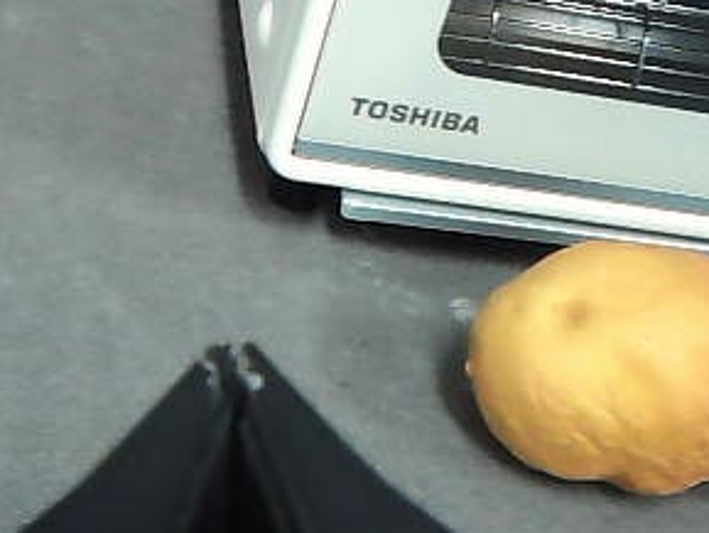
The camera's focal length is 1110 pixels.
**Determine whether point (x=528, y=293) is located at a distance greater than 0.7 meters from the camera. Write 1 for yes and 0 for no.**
0

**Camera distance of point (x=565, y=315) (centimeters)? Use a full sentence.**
Looking through the camera, point (x=565, y=315) is about 29.1 centimeters away.

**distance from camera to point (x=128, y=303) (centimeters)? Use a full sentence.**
The depth of point (x=128, y=303) is 31.7 centimeters.

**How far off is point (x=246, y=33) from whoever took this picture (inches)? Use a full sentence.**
The estimated depth of point (x=246, y=33) from the camera is 15.6 inches.

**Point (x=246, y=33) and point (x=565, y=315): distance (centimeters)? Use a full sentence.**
A straight line from point (x=246, y=33) to point (x=565, y=315) would be 16.9 centimeters long.

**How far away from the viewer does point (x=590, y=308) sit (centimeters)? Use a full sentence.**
Point (x=590, y=308) is at a depth of 29.0 centimeters.

